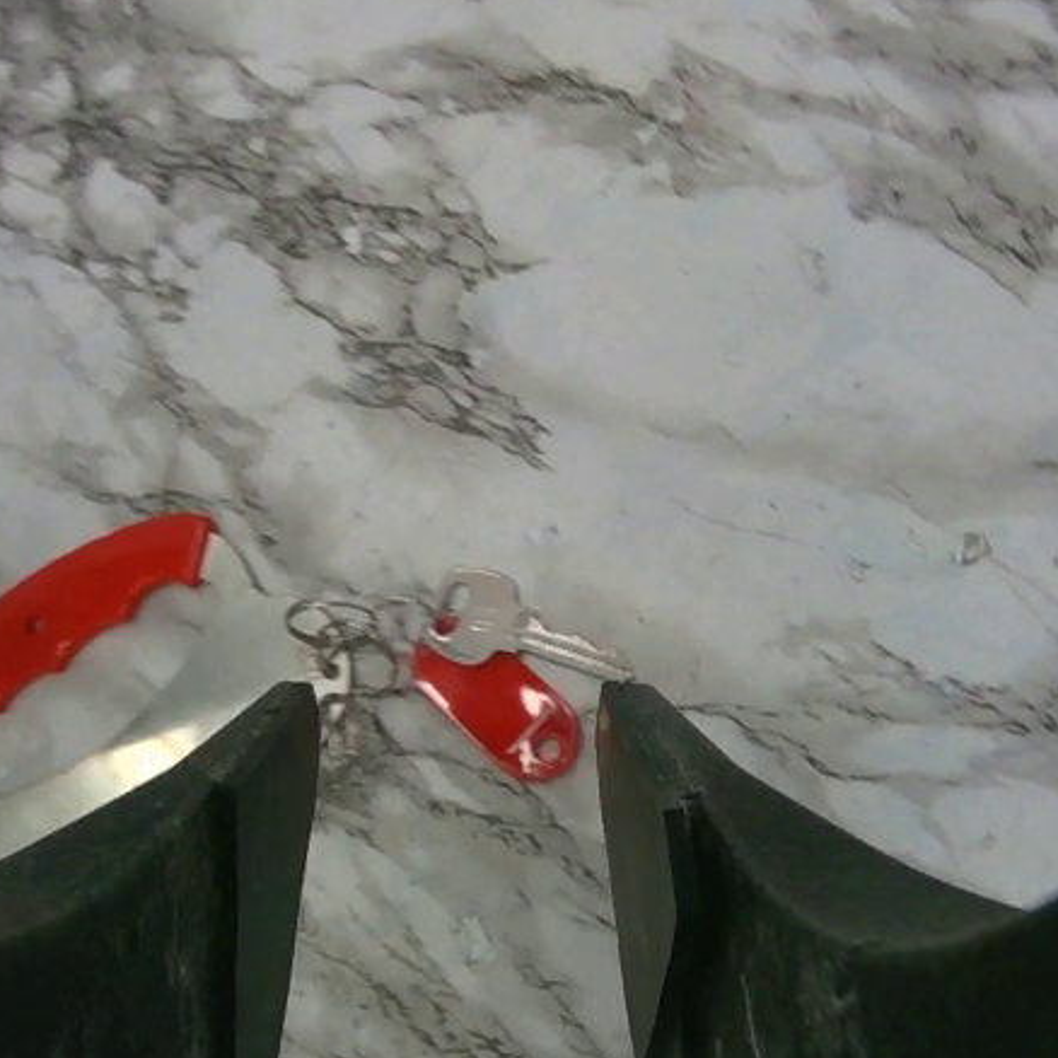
Input: Would it be a mistake to describe the red tag located at <496, 696> as being to the left of the red handle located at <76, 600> in this photo?
Output: yes
Input: To pan the camera from the red handle toward the silver key located at <489, 619>, which way should it not turn, right or left?
Output: left
